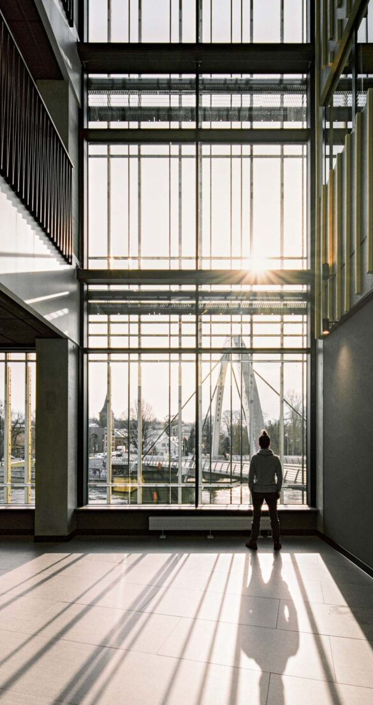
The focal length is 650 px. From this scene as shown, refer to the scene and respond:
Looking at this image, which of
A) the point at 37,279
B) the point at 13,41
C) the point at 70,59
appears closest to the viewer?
the point at 13,41

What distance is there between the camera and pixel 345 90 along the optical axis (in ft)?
28.4

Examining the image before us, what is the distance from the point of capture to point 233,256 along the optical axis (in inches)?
438

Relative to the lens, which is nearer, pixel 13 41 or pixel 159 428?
pixel 13 41

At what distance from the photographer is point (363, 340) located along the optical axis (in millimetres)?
7913

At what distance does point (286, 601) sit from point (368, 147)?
4.91 metres

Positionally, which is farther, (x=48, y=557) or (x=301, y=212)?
(x=301, y=212)

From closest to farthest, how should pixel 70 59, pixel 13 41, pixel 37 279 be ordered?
pixel 13 41 → pixel 37 279 → pixel 70 59

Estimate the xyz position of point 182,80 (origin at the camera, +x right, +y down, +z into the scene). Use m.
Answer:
(-0.08, -4.67, 11.29)

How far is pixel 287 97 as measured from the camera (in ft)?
36.9

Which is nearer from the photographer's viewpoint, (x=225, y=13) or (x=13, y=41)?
(x=13, y=41)

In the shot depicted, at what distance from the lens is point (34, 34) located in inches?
343

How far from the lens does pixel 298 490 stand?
1074cm

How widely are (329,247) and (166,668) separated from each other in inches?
259

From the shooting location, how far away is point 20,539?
10.0 metres

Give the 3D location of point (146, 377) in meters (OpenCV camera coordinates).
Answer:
(-0.66, 0.42, 10.97)

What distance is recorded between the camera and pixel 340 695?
423cm

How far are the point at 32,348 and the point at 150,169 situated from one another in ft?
12.0

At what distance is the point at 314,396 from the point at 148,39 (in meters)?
6.71

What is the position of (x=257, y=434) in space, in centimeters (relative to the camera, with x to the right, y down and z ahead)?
(118, 135, 1076)

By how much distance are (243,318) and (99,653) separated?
6.85m

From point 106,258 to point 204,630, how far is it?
6983mm

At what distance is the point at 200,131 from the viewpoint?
11.1m
